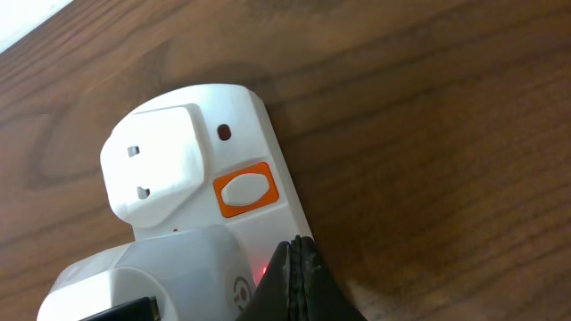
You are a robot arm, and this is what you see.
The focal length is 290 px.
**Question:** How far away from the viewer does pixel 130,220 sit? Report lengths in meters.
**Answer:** ~0.115m.

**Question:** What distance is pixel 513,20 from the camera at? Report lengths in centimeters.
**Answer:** ~10.8cm.

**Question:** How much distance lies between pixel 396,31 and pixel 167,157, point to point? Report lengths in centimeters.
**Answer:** ~10.7cm.

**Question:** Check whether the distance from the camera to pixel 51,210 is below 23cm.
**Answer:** Yes.

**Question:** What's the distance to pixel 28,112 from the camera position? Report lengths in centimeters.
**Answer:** ~18.4cm.

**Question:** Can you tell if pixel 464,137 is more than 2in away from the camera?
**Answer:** Yes.

